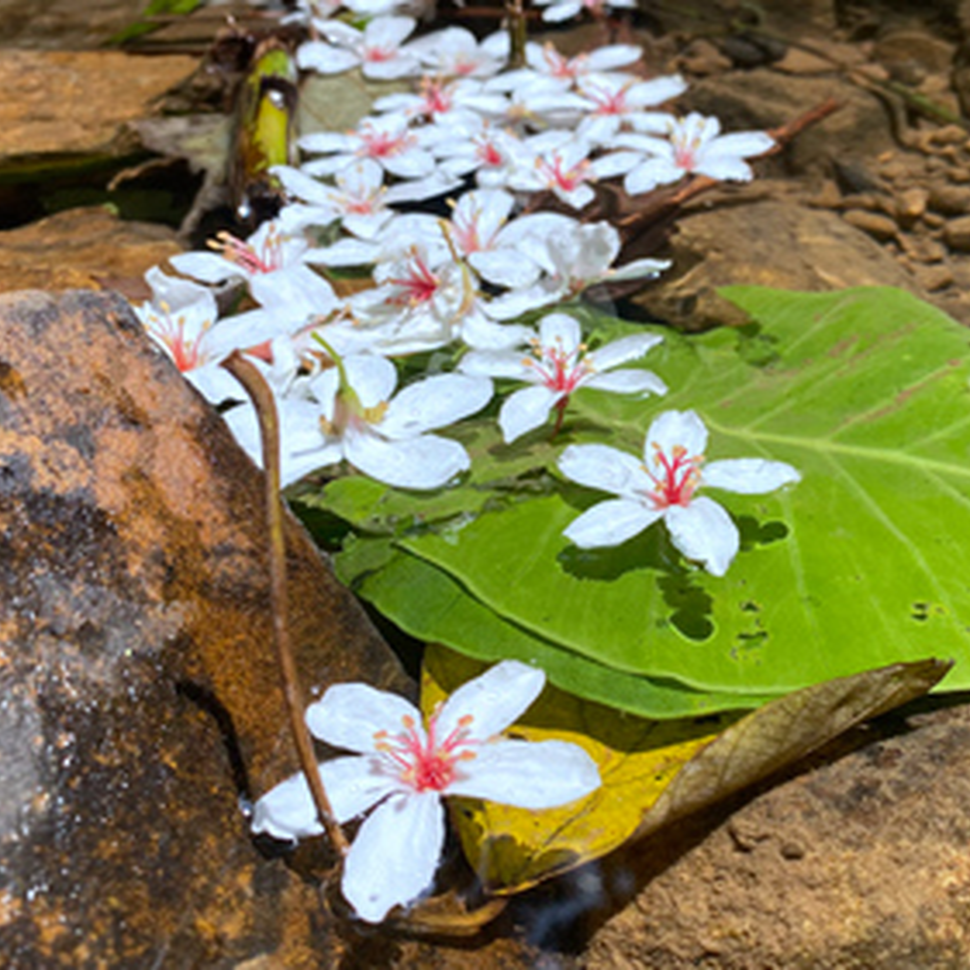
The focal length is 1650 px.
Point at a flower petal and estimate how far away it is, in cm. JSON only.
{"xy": [526, 774], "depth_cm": 24.5}
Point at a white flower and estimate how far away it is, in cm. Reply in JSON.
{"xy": [422, 778], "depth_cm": 24.7}
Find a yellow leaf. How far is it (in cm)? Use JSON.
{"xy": [650, 764], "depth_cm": 26.7}
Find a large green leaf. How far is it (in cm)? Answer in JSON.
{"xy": [857, 533], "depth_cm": 29.4}
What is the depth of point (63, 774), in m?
0.226
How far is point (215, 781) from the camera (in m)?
0.243
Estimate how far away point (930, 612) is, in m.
0.279
